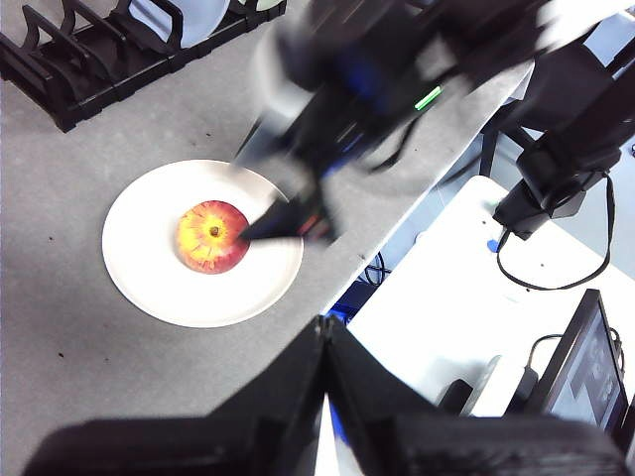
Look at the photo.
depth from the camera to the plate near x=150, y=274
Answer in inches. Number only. 17.7
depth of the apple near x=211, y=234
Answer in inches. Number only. 17.0
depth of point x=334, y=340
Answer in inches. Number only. 4.3
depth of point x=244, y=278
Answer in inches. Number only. 18.6
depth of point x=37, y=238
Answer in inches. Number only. 17.6
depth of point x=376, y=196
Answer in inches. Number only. 22.8
